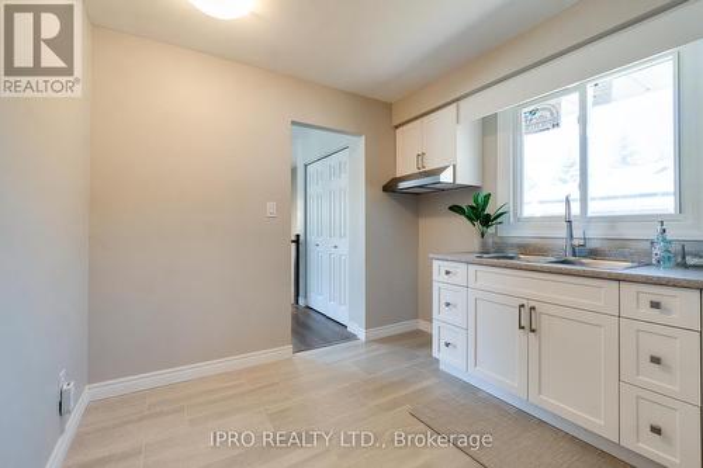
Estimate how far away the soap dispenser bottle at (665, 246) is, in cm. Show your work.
Edges: (661, 220), (664, 267)
Actual size ≈ 24.6 cm
Size in pixels = sqrt((664 - 661)^2 + (267 - 220)^2) = 47 px
Focal length ≈ 310 px
Distance = focal length * actual size / size in pixels = 310 * 24.6 / 47 = 162.3 cm
